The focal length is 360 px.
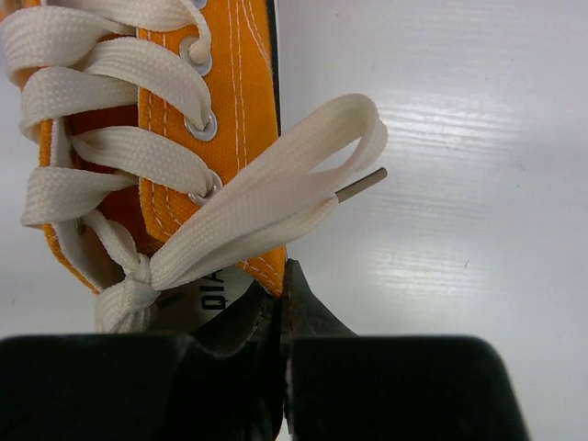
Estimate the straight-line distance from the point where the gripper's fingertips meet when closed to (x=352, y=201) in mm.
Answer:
92

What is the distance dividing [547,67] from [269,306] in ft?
0.709

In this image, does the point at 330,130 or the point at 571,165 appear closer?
the point at 330,130

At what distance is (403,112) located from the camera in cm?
21.3

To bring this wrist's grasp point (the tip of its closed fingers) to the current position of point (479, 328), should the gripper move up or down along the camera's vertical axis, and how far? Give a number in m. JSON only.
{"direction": "down", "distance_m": 0.051}

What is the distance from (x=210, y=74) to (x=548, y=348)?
269 mm

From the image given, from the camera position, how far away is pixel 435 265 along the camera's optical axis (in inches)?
9.13

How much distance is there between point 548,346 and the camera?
24.2cm

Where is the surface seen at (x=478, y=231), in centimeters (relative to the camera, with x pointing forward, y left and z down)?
(22.6, -11.4, 0.5)

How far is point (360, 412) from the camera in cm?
3.0

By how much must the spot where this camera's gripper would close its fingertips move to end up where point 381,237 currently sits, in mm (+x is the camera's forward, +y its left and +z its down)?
(80, -59, -10)

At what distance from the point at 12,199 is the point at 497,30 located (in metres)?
0.311

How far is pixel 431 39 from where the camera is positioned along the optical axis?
8.02 inches

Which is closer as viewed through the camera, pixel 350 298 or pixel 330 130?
pixel 330 130

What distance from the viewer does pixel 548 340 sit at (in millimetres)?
241

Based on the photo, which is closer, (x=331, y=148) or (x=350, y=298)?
(x=331, y=148)

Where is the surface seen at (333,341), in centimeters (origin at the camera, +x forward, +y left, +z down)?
(3.4, -0.4, 1.1)

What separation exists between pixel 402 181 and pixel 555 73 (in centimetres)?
10.4

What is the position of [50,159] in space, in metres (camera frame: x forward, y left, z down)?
(0.101, 0.069, -0.018)

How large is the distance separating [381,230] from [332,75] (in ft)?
0.319

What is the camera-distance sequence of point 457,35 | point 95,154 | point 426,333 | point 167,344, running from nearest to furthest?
point 167,344 → point 95,154 → point 457,35 → point 426,333

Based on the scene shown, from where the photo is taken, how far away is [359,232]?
0.751 feet

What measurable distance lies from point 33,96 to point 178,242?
0.059m

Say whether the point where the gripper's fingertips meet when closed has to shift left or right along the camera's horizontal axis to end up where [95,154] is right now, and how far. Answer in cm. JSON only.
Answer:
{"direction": "left", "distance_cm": 5.3}

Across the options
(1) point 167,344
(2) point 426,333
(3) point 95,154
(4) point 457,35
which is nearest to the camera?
(1) point 167,344

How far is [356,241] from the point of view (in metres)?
0.230

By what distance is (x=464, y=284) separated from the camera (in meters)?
0.234
